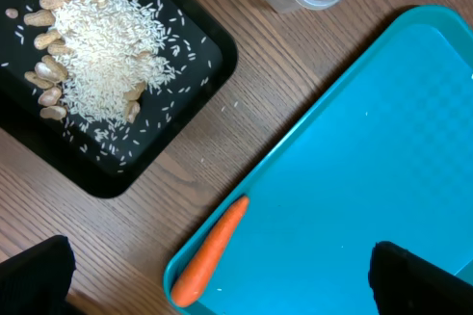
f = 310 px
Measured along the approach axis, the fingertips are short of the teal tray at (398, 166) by 22.4 centimetres.
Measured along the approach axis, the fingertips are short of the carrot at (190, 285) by 15.3 centimetres.
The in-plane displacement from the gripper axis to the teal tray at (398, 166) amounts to 19.2 centimetres right and 10.1 centimetres down.
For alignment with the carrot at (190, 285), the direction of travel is left.
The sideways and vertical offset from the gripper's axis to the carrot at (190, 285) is 3.3 centimetres left and 20.3 centimetres down.
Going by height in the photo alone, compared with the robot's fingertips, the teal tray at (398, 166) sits higher.
